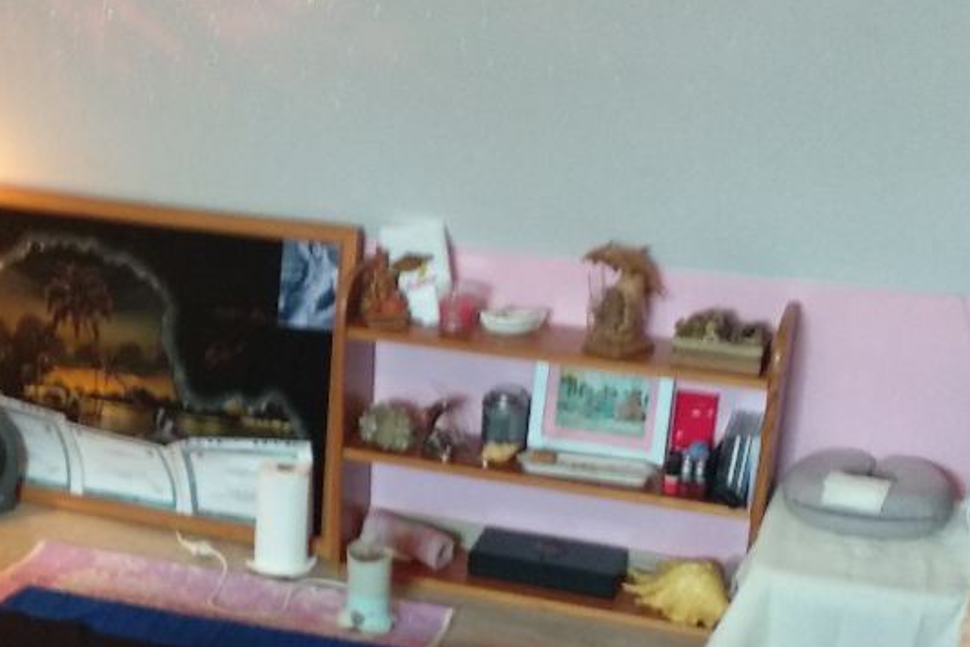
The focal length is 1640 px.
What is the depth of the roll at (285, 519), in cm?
340.5
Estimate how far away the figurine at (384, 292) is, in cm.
327.8
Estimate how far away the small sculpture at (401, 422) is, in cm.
333.2
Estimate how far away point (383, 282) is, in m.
3.233
